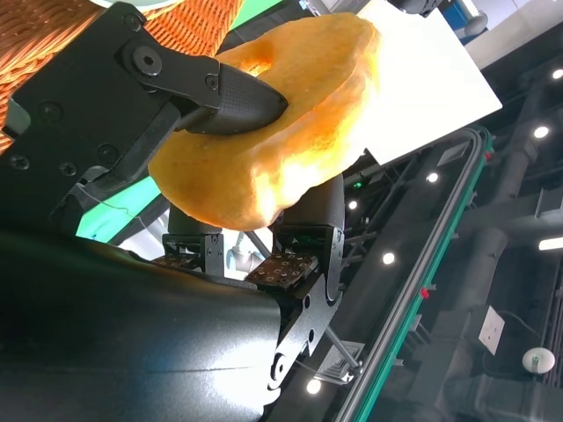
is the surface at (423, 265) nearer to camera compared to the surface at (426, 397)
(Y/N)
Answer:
N
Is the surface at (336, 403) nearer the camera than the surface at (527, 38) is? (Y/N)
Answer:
Y
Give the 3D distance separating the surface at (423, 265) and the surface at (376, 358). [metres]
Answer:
1.01
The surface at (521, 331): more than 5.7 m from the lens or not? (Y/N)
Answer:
N
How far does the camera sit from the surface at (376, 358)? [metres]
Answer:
2.78
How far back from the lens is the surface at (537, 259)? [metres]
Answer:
2.86
